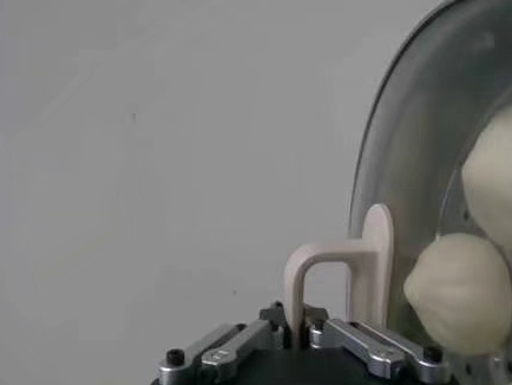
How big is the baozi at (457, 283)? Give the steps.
Physical size ~ 7.2 cm
Edge pixels: (433, 243), (496, 348)
Size in the image = sqrt((496 - 433)**2 + (348 - 243)**2) = 122 px
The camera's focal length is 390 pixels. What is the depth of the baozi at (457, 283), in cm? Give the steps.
Depth = focal length * physical size / size in the image = 390 * 7.2 / 122 = 23.0 cm
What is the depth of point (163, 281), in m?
0.520
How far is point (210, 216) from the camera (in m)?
0.514
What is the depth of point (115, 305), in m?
0.520
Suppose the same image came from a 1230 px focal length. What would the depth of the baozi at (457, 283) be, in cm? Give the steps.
Depth = focal length * physical size / size in the image = 1230 * 7.2 / 122 = 72.6 cm
